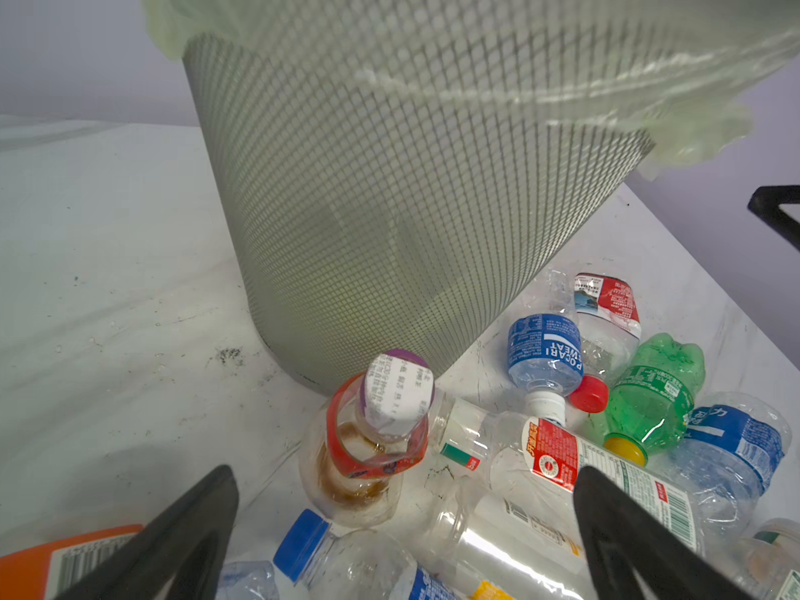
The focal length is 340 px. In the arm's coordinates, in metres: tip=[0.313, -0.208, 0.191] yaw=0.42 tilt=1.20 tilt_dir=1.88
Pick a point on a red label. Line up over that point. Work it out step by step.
Red label: pixel (386, 467)
Going straight down, the gripper lands at: (349, 549)
Offset right in the image ~ 0.009 m
Offset up in the image ~ 0.027 m
Image right, in the arm's axes = (cos(yaw), sin(yaw)) = (cos(0.42), sin(0.42)) = (0.913, 0.408)
Image up, in the arm's axes = (-sin(yaw), cos(yaw)) = (-0.408, 0.913)
Move = offset right * image right + offset up * image up = 0.009 * (0.913, 0.408) + 0.027 * (-0.408, 0.913) = (-0.003, 0.028) m
Target = tip + move = (0.313, -0.208) + (-0.003, 0.028) = (0.310, -0.180) m
Distance to move = sqrt((-0.003)**2 + 0.028**2) = 0.028 m
Already lined up (within 0.02 m)? 0.028 >= 0.02, so no
